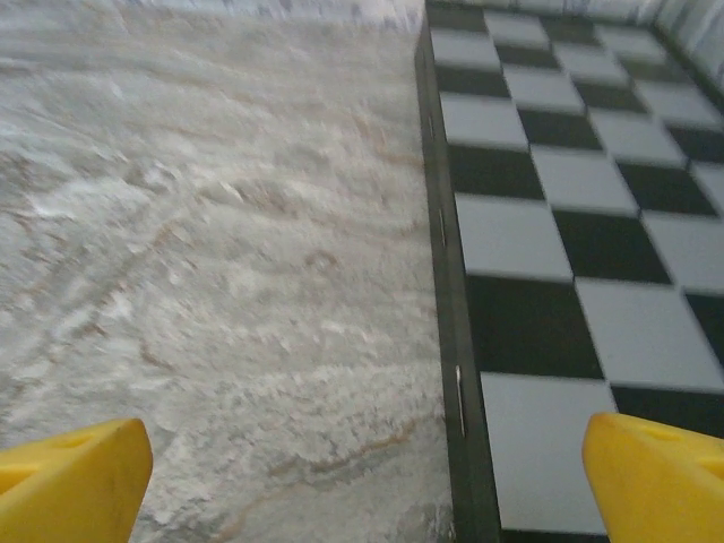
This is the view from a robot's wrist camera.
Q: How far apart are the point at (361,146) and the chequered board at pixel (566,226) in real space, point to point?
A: roughly 12.8 centimetres
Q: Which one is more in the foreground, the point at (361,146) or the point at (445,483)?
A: the point at (445,483)
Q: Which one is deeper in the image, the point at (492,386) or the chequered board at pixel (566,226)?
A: the chequered board at pixel (566,226)
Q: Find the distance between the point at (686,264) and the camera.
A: roughly 16.3 centimetres
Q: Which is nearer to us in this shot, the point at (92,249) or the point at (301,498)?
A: the point at (301,498)
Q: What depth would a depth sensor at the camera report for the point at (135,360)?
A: roughly 16.3 centimetres
